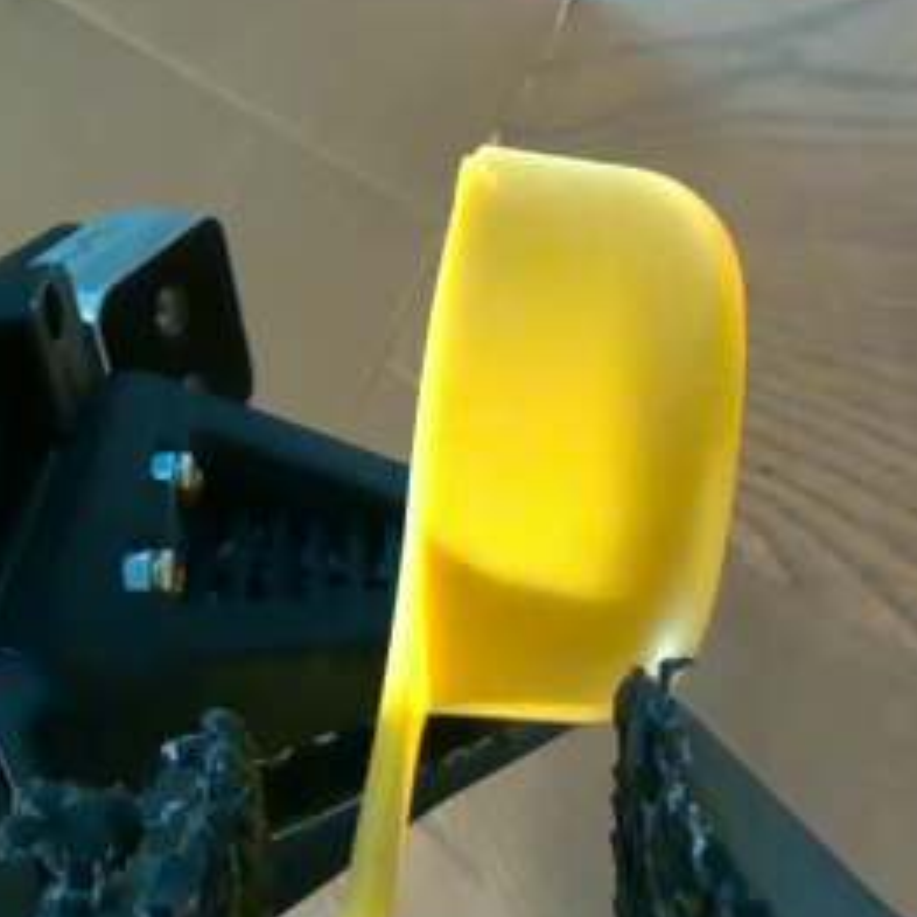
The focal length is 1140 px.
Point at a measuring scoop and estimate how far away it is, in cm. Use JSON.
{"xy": [589, 323], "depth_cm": 11.2}
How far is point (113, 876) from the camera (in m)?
0.074
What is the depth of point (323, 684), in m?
0.121
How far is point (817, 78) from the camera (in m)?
0.564
